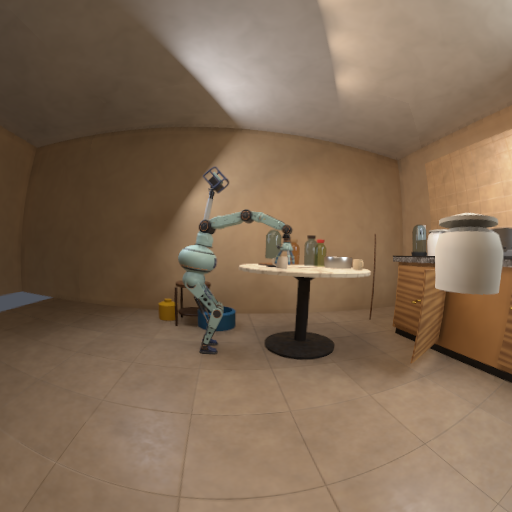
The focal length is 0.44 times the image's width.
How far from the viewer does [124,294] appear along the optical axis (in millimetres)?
3023

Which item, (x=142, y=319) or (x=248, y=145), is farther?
(x=248, y=145)

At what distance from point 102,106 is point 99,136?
2.986 feet

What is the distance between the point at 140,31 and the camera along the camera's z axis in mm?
1136

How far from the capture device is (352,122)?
274.5 cm

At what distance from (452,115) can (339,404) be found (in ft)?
12.00

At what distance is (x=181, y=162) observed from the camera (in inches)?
122.99

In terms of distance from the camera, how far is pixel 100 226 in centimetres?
295.2

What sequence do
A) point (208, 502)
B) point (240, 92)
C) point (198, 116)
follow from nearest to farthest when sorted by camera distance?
point (208, 502), point (240, 92), point (198, 116)

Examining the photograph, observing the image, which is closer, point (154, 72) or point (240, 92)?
point (154, 72)

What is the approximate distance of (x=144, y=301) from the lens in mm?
3070

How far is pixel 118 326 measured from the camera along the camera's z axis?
2.17 meters

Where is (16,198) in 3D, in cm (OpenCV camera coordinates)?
(-446.7, -107.3, 239.8)

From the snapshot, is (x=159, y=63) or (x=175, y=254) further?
(x=175, y=254)

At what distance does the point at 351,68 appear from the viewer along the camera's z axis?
166.7 cm

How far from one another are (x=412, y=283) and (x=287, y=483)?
2.18 metres

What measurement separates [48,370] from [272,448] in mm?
1570

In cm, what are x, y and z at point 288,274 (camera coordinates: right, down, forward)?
(22.2, 12.6, 152.8)

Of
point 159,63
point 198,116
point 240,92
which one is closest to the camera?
point 159,63

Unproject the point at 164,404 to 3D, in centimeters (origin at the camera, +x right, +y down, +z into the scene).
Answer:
(-52.5, 85.2, 102.8)

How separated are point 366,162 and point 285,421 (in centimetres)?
411.4

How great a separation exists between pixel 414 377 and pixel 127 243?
3.77 meters

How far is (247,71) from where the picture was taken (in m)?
1.92
